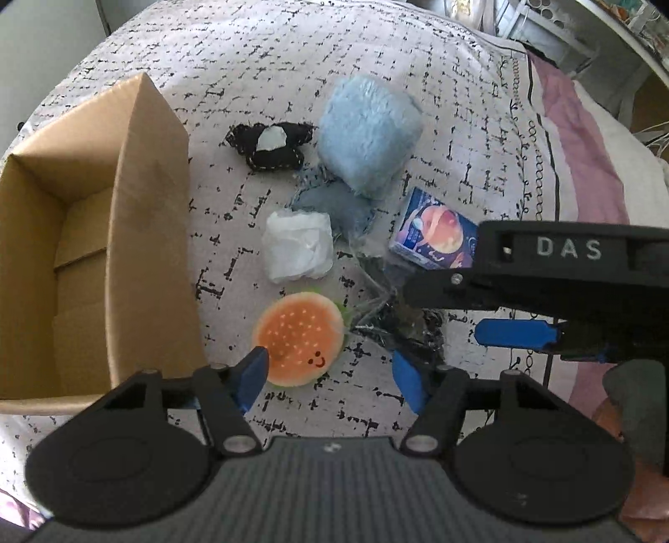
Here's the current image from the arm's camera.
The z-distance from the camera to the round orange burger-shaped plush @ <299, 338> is 0.161 m.
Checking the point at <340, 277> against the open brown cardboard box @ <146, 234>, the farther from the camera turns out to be the point at <340, 277>.
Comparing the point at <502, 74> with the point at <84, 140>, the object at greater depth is the point at <502, 74>.
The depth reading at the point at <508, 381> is 0.080 m.
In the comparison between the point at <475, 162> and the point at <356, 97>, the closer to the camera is the point at <356, 97>.
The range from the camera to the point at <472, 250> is 0.207 m.
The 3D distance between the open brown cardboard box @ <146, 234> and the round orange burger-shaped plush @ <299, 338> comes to 0.097 m.
